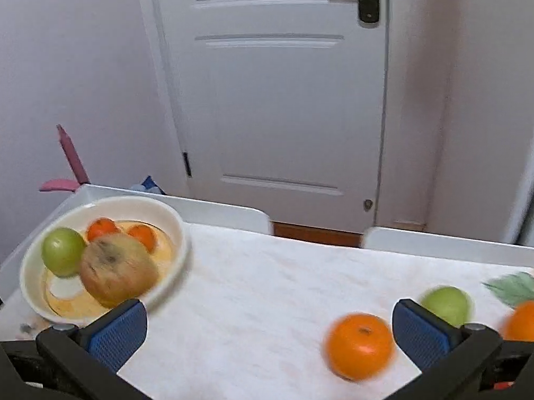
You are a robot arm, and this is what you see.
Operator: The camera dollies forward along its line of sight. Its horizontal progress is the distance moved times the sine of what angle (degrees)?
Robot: approximately 53 degrees
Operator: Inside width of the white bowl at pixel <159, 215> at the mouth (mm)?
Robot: approximately 197 mm
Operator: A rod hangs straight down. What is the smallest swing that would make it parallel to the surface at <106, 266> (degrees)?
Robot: approximately 69 degrees
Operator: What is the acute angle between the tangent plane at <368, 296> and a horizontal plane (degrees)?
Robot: approximately 0 degrees
